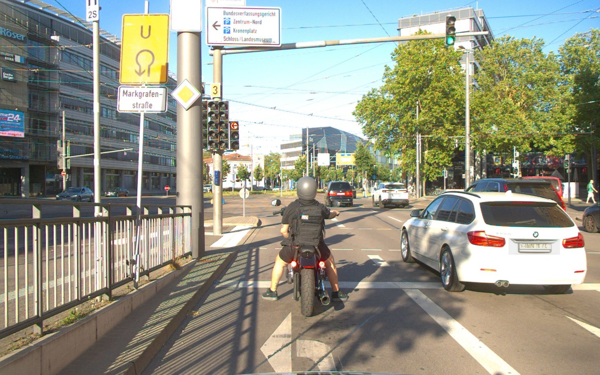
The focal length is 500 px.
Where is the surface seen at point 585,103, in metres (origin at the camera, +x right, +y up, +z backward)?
(27.15, 7.48, -48.83)

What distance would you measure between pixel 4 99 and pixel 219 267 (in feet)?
229

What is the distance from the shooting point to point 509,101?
211ft

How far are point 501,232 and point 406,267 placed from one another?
336 centimetres

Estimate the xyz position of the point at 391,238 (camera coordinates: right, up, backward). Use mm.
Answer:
(2529, -1509, -14702)

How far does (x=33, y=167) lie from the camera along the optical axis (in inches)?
2889

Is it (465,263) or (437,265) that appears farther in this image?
(437,265)

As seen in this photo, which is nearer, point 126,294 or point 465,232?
point 126,294

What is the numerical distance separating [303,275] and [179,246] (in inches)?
127

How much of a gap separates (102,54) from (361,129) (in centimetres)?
6671

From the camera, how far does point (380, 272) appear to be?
9.02 m

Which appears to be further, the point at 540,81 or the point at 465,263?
the point at 540,81

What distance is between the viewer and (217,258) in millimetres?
9410

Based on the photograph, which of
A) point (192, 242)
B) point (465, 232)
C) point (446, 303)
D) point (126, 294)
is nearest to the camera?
point (126, 294)

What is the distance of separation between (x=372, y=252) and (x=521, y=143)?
192 feet

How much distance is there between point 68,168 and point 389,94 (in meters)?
45.9

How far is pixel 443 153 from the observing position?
66034 mm

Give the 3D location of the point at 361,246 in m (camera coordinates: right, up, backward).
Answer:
(1.40, -1.47, -12.63)

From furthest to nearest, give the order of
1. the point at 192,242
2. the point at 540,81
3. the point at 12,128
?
the point at 12,128 → the point at 540,81 → the point at 192,242

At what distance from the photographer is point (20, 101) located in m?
66.8

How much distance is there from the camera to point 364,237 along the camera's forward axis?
48.2 feet

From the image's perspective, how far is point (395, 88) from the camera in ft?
203

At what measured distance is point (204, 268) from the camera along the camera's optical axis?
832cm
